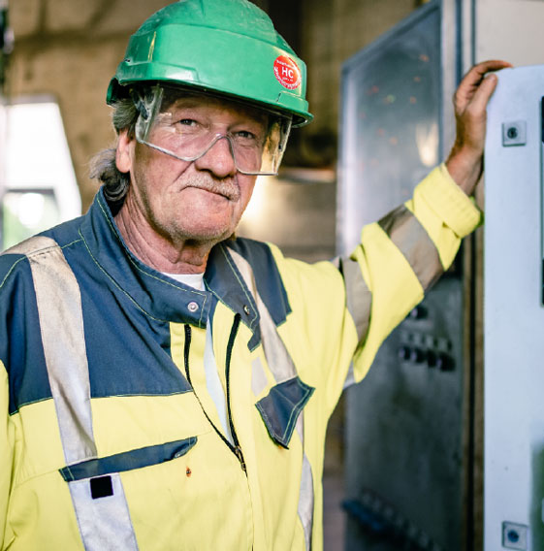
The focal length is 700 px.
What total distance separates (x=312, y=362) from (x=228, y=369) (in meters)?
0.22

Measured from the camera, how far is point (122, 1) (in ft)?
16.7

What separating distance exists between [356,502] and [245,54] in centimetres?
146

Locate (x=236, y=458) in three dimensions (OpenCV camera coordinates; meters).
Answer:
(-0.05, 0.28, 1.05)

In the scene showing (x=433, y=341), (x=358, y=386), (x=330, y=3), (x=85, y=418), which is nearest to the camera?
(x=85, y=418)

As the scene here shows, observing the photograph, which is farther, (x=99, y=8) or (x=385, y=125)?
(x=99, y=8)

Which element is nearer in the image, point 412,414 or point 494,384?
point 494,384

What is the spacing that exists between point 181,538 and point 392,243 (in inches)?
27.2

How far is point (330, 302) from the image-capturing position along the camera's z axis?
52.6 inches

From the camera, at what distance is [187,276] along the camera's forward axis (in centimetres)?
118

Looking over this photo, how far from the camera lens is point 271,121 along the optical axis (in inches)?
49.0

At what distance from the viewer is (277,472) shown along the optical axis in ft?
3.71

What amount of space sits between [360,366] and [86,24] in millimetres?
4419

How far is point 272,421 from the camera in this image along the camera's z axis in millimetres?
1131

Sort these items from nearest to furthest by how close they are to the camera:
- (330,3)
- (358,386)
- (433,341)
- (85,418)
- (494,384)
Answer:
(85,418) < (494,384) < (433,341) < (358,386) < (330,3)

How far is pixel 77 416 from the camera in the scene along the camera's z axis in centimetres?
97

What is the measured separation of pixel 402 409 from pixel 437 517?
294 millimetres

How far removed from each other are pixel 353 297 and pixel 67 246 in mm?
552

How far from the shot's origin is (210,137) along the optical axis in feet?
3.73

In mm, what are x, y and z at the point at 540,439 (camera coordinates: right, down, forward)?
(462, 283, 1183)

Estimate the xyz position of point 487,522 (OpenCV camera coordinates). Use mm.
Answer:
(385, 441, 1228)

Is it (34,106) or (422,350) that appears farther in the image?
(34,106)

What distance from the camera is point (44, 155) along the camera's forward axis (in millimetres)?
5203
